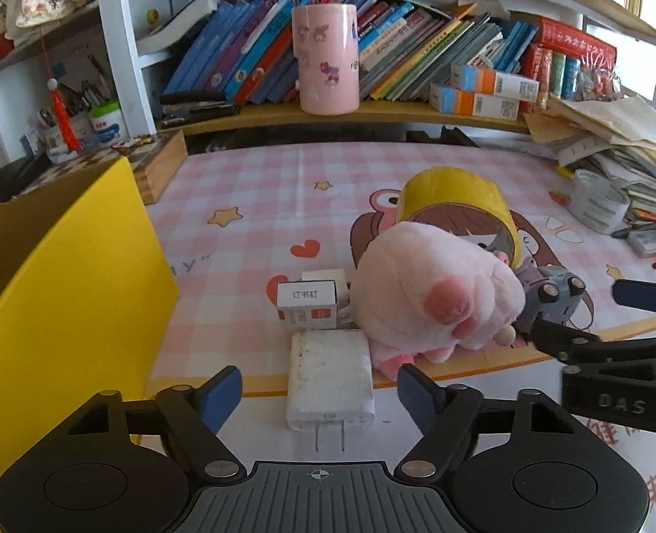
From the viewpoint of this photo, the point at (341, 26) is 35.2 cm away.
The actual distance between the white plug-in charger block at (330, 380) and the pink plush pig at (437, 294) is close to 6.7 cm.
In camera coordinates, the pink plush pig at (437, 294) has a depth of 14.2 cm.
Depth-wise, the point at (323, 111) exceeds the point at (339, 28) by 7.9 cm.
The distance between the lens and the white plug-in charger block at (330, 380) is 16.0 cm.
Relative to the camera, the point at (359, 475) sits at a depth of 5.6 cm.
